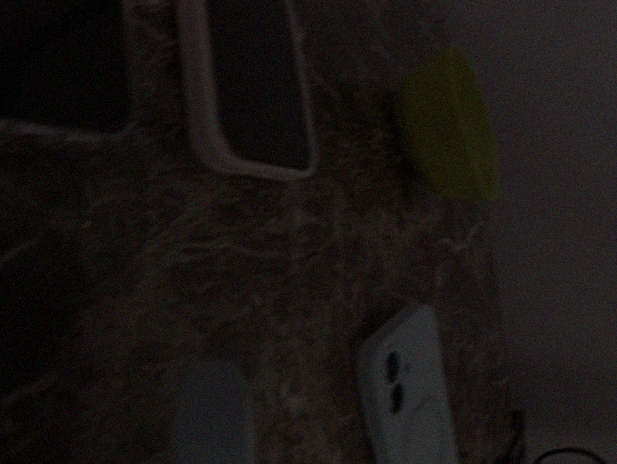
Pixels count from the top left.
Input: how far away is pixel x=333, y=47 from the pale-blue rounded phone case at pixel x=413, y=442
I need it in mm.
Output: 223
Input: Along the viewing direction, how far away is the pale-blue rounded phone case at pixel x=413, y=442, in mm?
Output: 306
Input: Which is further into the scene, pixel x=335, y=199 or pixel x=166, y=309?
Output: pixel x=335, y=199
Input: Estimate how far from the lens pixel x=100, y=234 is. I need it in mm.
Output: 162
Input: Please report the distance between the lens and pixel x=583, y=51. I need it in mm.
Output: 646
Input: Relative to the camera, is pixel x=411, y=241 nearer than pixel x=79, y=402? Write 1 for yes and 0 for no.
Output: 0
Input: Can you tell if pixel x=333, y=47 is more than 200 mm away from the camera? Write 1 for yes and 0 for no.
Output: 1
